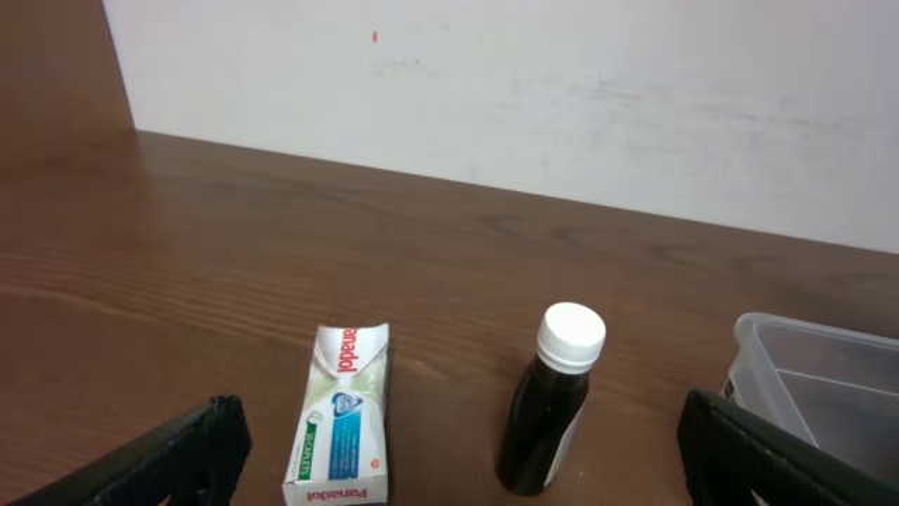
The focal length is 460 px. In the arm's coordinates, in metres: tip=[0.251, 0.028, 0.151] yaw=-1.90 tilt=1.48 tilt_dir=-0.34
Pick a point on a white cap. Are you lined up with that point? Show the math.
White cap: at (572, 328)
Spot straight below the gripper: below the image
Gap right in the image ≈ 0.064 m
Gap up in the image ≈ 0.100 m
Image right, in the arm's axes = (cos(yaw), sin(yaw)) = (cos(-1.90), sin(-1.90)) = (-0.323, -0.946)
Image up, in the arm's axes = (-sin(yaw), cos(yaw)) = (0.946, -0.323)
Move = gap right × image right + gap up × image up = 0.064 × (-0.323, -0.946) + 0.100 × (0.946, -0.323) = (0.074, -0.093) m
Target = tip + move = (0.251, 0.028) + (0.074, -0.093) = (0.325, -0.065) m
Length of the move = √(0.074² + (-0.093)²) = 0.119 m
Lined up (within 0.02 m)? 0.119 ≥ 0.02, so no
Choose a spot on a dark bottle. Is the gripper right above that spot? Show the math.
Dark bottle: at (551, 394)
Spot straight below the gripper: below the image
Gap right in the image ≈ 0.059 m
Gap up in the image ≈ 0.089 m
Image right, in the arm's axes = (cos(yaw), sin(yaw)) = (cos(-1.90), sin(-1.90)) = (-0.323, -0.946)
Image up, in the arm's axes = (-sin(yaw), cos(yaw)) = (0.946, -0.323)
Move = gap right × image right + gap up × image up = 0.059 × (-0.323, -0.946) + 0.089 × (0.946, -0.323) = (0.065, -0.085) m
Target = tip + move = (0.251, 0.028) + (0.065, -0.085) = (0.316, -0.057) m
Length of the move = √(0.065² + (-0.085)²) = 0.107 m
Lined up (within 0.02 m)? 0.107 ≥ 0.02, so no
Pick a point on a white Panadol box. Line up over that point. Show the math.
White Panadol box: at (335, 477)
Spot straight below the gripper: below the image
Gap right in the image ≈ -0.040 m
Gap up in the image ≈ 0.070 m
Image right, in the arm's axes = (cos(yaw), sin(yaw)) = (cos(-1.90), sin(-1.90)) = (-0.323, -0.946)
Image up, in the arm's axes = (-sin(yaw), cos(yaw)) = (0.946, -0.323)
Move = gap right × image right + gap up × image up = -0.040 × (-0.323, -0.946) + 0.070 × (0.946, -0.323) = (0.079, 0.015) m
Target = tip + move = (0.251, 0.028) + (0.079, 0.015) = (0.330, 0.043) m
Length of the move = √(0.079² + 0.015²) = 0.080 m
Already lined up (within 0.02 m)? 0.080 ≥ 0.02, so no
